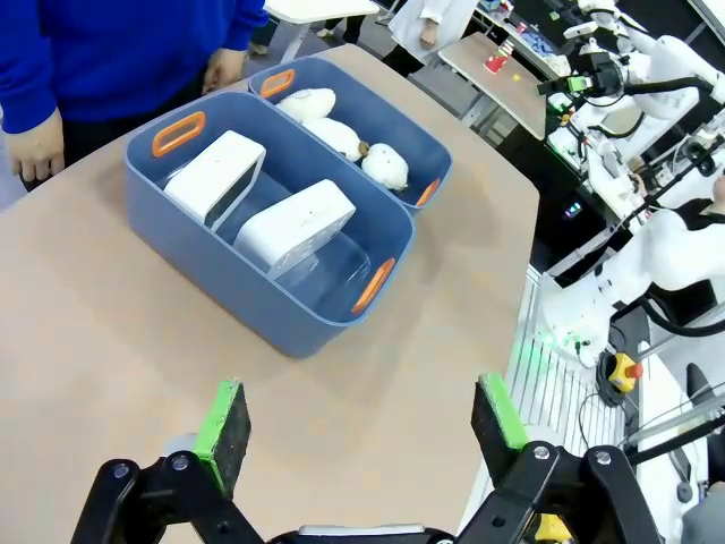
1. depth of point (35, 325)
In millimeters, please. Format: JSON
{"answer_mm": 284}
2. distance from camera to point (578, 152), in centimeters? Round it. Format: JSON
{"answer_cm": 166}
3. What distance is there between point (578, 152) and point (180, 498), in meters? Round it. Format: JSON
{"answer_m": 1.99}
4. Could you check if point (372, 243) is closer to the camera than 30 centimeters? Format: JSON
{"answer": false}
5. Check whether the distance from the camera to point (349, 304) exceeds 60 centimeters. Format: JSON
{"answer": false}
